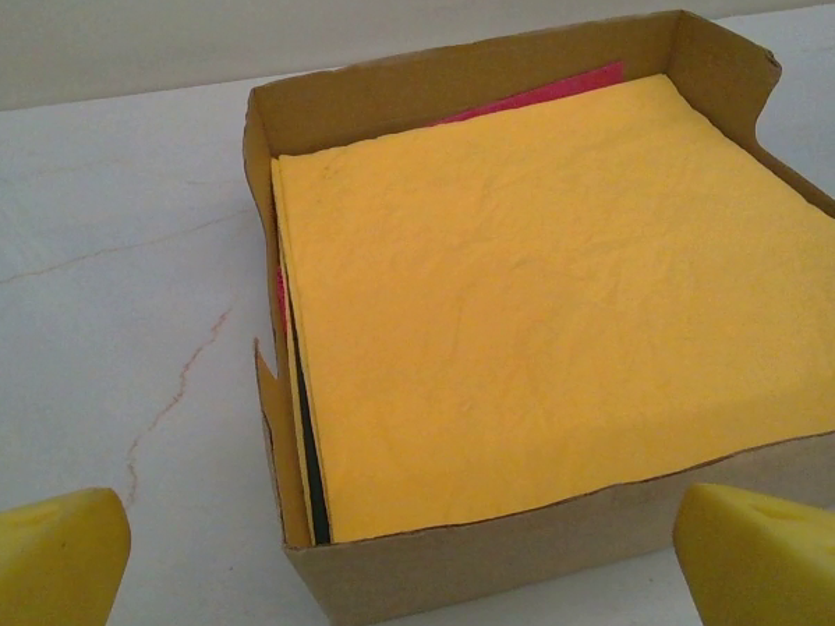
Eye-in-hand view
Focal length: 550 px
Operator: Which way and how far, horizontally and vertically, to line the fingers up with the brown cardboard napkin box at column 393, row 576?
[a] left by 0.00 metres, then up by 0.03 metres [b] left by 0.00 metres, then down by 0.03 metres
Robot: [b]
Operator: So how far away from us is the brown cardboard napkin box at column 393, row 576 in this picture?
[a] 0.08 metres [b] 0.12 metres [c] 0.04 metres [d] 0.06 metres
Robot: [b]
